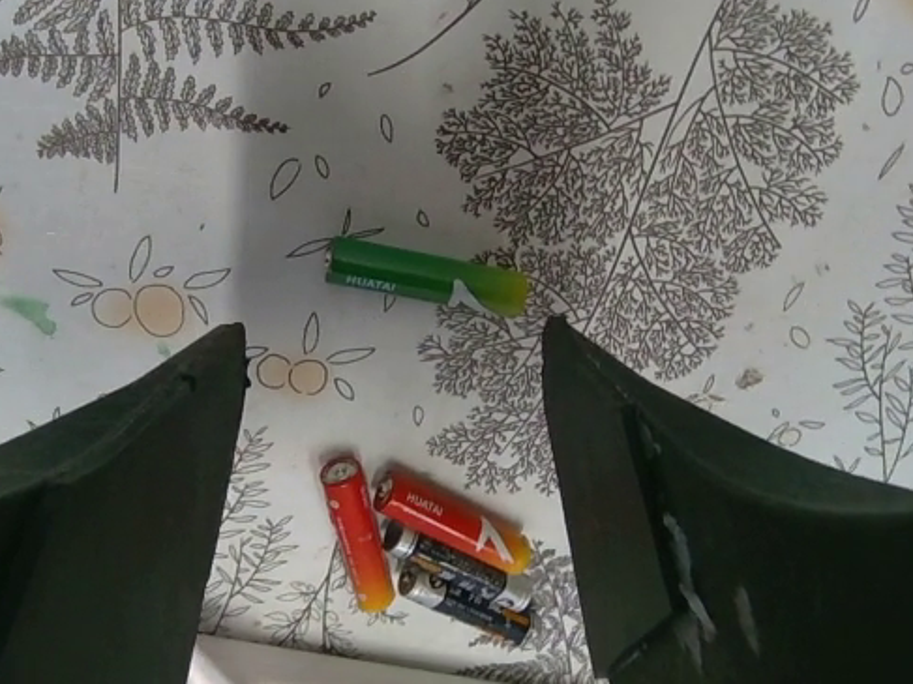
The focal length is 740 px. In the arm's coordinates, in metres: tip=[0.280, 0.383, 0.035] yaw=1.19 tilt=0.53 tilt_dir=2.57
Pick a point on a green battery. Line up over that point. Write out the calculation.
Green battery: at (355, 263)
Going straight down, the gripper lands at: (385, 301)
Offset right in the picture: about -0.007 m
Offset up in the picture: about 0.013 m
Picture right, in the arm's axes = (cos(yaw), sin(yaw)) = (cos(1.19), sin(1.19)) = (0.372, 0.928)
Picture up, in the arm's axes = (-sin(yaw), cos(yaw)) = (-0.928, 0.372)
Move = offset right * picture right + offset up * picture up = -0.007 * (0.372, 0.928) + 0.013 * (-0.928, 0.372) = (-0.015, -0.002) m
New position = tip + move = (0.280, 0.383) + (-0.015, -0.002) = (0.265, 0.381) m
Distance to move = sqrt((-0.015)^2 + (-0.002)^2) = 0.015 m
Lined up to begin with (within 0.02 m)? 0.015 < 0.02, so yes
